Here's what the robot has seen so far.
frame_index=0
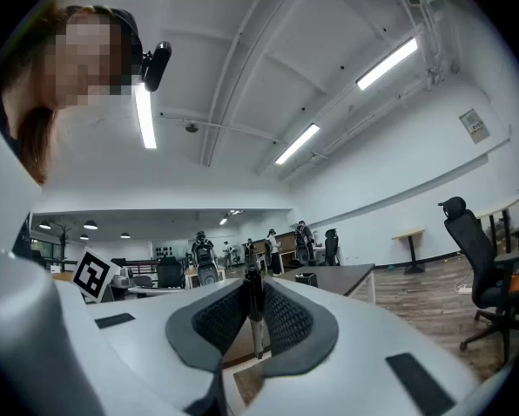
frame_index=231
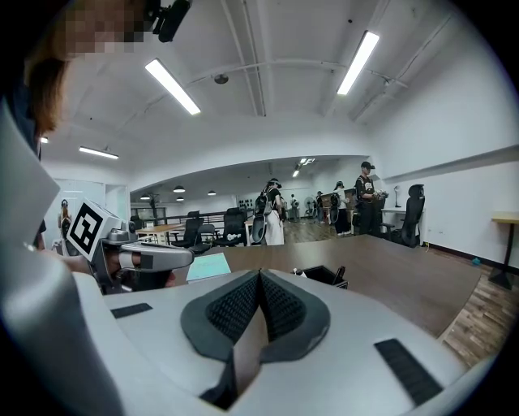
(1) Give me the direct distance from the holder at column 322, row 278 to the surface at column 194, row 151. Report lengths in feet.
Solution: 12.4 ft
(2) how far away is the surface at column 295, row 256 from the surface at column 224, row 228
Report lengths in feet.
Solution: 7.4 ft
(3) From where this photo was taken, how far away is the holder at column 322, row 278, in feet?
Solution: 0.8 ft
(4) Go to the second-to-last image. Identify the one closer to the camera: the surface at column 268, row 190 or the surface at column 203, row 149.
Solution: the surface at column 203, row 149
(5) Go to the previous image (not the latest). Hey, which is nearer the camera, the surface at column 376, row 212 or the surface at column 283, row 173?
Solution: the surface at column 376, row 212
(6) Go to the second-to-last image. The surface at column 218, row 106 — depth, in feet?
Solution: 6.6 ft
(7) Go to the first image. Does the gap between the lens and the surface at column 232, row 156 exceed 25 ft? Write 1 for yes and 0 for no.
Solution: 0
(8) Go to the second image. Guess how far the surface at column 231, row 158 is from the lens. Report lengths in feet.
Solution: 9.5 ft
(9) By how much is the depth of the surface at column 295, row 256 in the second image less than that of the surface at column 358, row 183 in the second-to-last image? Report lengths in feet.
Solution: 6.8 ft
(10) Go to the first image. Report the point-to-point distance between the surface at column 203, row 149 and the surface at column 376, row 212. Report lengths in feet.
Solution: 13.7 ft
